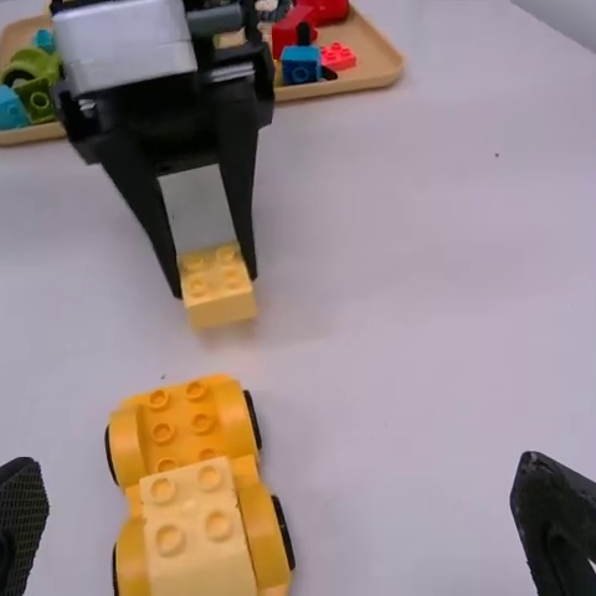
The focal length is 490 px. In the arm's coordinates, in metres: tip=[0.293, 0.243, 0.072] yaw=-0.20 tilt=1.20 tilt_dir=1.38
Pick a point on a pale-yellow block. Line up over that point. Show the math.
Pale-yellow block: at (195, 543)
Spot straight below the gripper: (285, 588)
Gap right in the image ~ -0.028 m
Gap up in the image ~ 0.010 m
Image right, in the arm's axes = (cos(yaw), sin(yaw)) = (cos(-0.20), sin(-0.20)) = (0.980, -0.199)
Image up, in the arm's axes = (-sin(yaw), cos(yaw)) = (0.199, 0.980)
Move = gap right * image right + gap up * image up = -0.028 * (0.980, -0.199) + 0.010 * (0.199, 0.980) = (-0.025, 0.015) m
Target = tip + move = (0.293, 0.243) + (-0.025, 0.015) = (0.268, 0.258) m
Length of the move = sqrt((-0.025)**2 + 0.015**2) = 0.029 m
Lined up before the move (within 0.02 m)? 0.029 >= 0.02, so no
